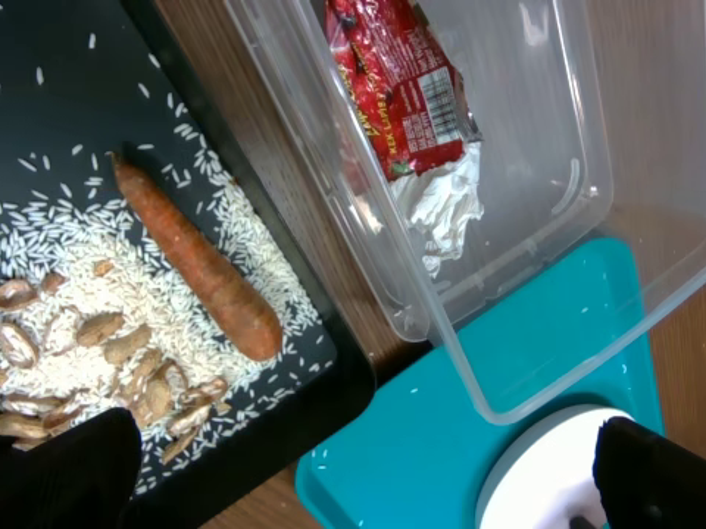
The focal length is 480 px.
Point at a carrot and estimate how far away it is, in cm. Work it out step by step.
Pixel: (236, 303)
Edges: (113, 159), (276, 354)
Size in the image = √((276 - 113)² + (354 - 159)²) = 254 px
Real size ≈ 12.5 cm
Distance from the camera = focal length · real size / size in the image = 480 · 12.5 / 254 = 23.6 cm
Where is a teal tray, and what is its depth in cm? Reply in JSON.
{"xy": [391, 476], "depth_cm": 36.5}
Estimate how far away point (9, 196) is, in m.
0.210
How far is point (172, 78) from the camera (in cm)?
22.0
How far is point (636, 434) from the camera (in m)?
0.084
